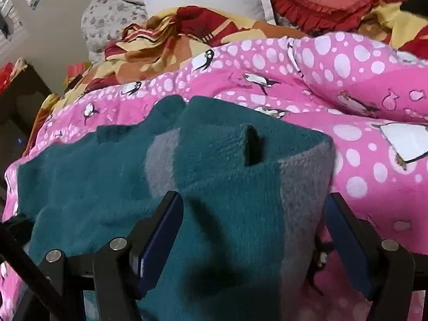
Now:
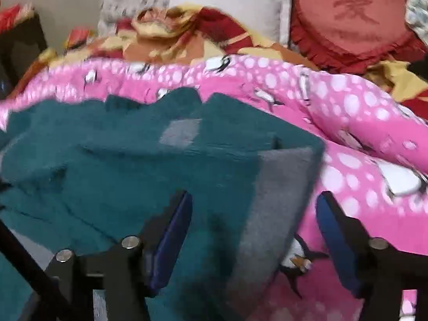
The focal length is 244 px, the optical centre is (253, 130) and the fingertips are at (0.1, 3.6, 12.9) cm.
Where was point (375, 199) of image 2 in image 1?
[384, 172]
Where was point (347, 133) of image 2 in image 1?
[347, 97]
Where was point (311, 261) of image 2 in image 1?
[327, 253]
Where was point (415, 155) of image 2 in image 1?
[426, 106]
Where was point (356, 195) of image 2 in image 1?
[360, 173]
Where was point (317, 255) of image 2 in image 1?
[332, 246]
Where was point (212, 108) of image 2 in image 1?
[190, 113]
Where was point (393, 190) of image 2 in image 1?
[403, 157]
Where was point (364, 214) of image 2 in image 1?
[373, 191]
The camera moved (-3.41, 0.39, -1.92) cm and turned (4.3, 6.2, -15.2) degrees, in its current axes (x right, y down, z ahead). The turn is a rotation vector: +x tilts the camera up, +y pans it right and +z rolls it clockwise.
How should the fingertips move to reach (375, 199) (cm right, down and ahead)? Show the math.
Same point in image 1: (384, 172)
Lens distortion: too large to triangulate
Depth ≈ 15.8 cm
Right of the camera ≈ 9.0 cm
Down from the camera ≈ 5.0 cm
From the fingertips = (right, down, depth) − fingertips = (9.0, 5.0, 15.8) − (0.1, 3.6, 12.9) = (8.9, 1.4, 2.9) cm
If I closed now, would that point be between the fingertips? no
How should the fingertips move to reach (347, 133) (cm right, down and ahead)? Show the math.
Same point in image 1: (347, 97)
Lens distortion: small
Without the rotation = (347, 97) rotated by (-4.3, -6.2, 15.2) degrees = (320, 137)
Disparity in x = 320 − 347 = -27 px
Pixels from centre = 320 − 253 = 67 px
Depth = (focal length × move right − pixels from centre × move ahead) / disparity = (244 × (-3.41) − 67 × (-1.92)) / (-27) = (-832.04 − (-128.64)) / (-27) = -703.4 / (-27) = 26.1 cm
Right of the camera ≈ 10.7 cm
Down from the camera ≈ 0.3 cm
From the fingertips = (right, down, depth) − fingertips = (10.7, 0.3, 26.1) − (0.1, 3.6, 12.9) = (10.6, -3.3, 13.2) cm
If I closed now, would that point be between the fingertips? no
